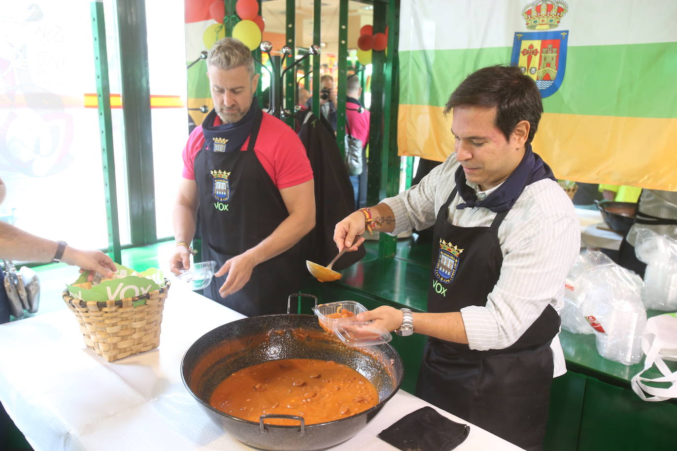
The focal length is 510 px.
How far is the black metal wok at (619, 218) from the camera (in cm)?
352.8
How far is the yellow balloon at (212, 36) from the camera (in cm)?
314.1
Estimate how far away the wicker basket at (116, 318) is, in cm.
160.4
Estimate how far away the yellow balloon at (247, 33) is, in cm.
289.8
